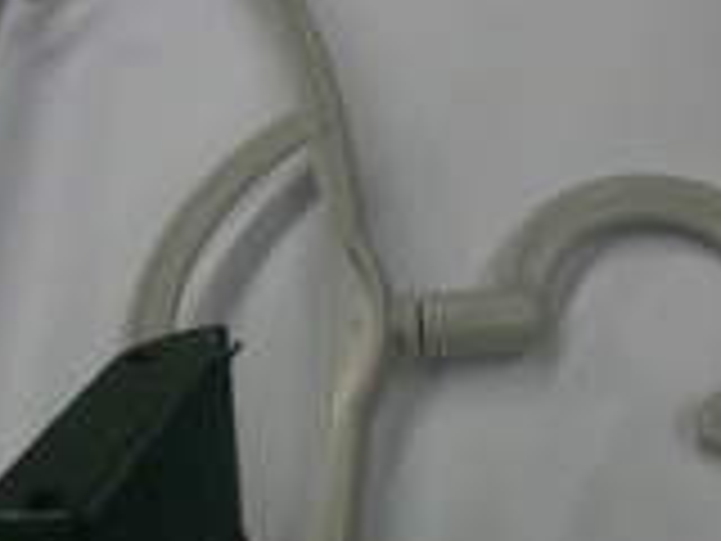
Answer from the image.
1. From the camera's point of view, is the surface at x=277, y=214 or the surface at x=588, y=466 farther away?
the surface at x=277, y=214
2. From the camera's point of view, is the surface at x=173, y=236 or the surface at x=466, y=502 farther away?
the surface at x=173, y=236
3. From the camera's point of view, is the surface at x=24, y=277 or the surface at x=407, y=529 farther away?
the surface at x=24, y=277
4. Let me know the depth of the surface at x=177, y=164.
9.7 inches
